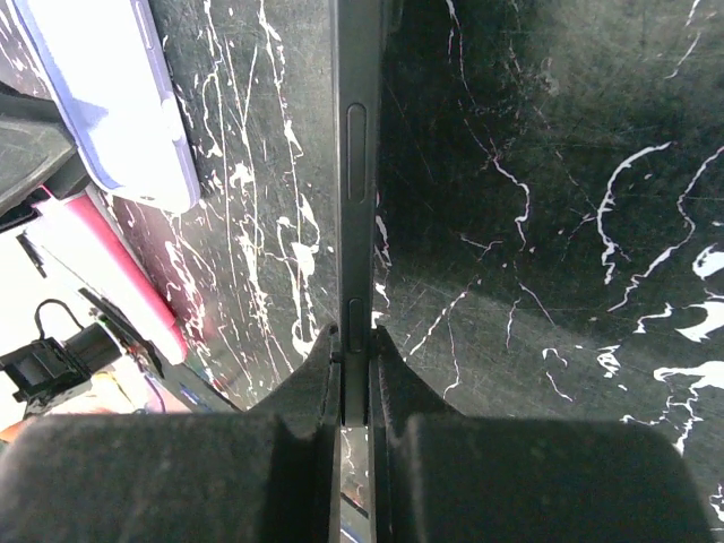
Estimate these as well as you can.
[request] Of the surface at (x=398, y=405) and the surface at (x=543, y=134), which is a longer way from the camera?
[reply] the surface at (x=543, y=134)
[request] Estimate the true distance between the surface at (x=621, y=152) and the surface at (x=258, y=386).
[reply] 12.8 inches
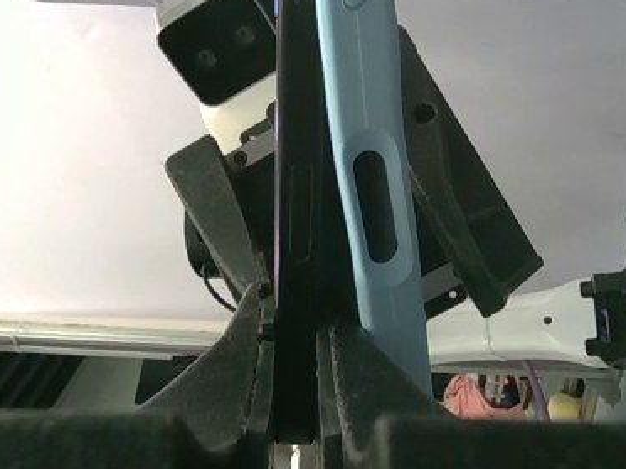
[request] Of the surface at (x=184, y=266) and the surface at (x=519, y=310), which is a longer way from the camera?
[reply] the surface at (x=184, y=266)
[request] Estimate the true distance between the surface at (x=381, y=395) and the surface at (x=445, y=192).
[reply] 4.4 inches
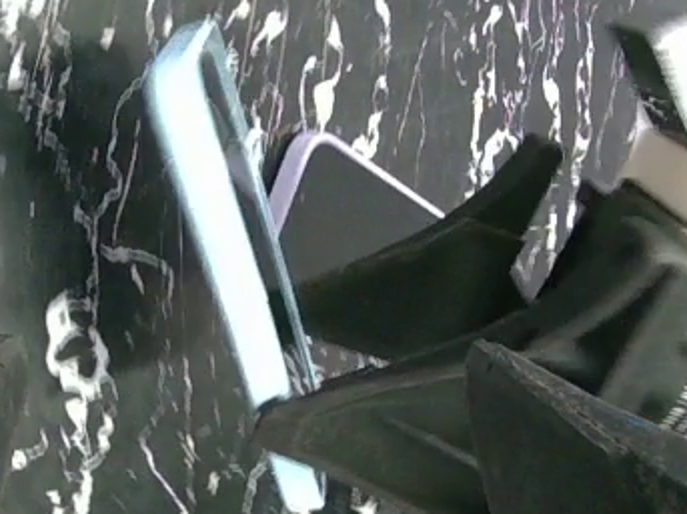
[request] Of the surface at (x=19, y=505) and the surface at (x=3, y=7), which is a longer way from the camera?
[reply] the surface at (x=19, y=505)
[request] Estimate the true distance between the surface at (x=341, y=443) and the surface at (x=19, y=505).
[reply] 5.0 inches
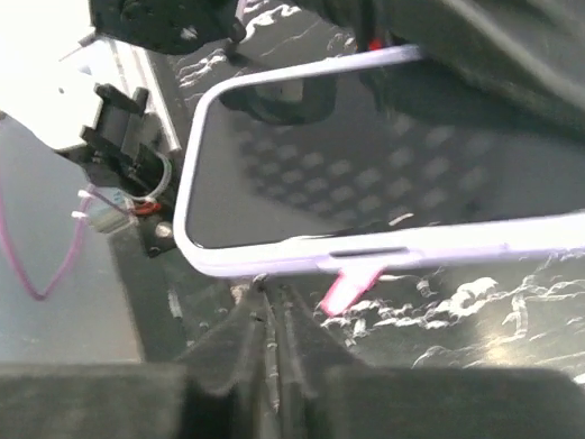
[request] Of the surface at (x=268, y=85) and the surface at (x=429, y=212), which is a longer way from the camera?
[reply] the surface at (x=268, y=85)
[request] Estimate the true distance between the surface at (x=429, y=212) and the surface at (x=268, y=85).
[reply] 3.0 inches
